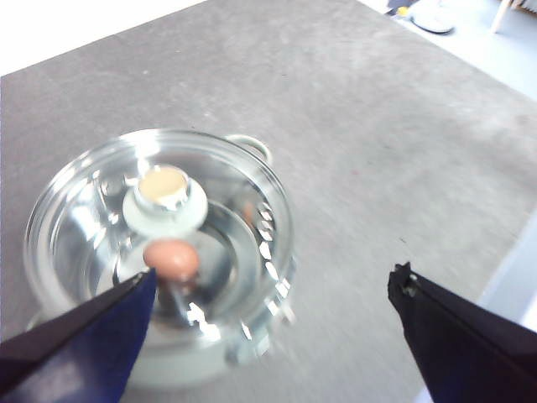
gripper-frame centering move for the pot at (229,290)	left 0.053 m; down 0.180 m
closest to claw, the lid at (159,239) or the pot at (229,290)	the lid
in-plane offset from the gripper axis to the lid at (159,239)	left 0.097 m; down 0.072 m
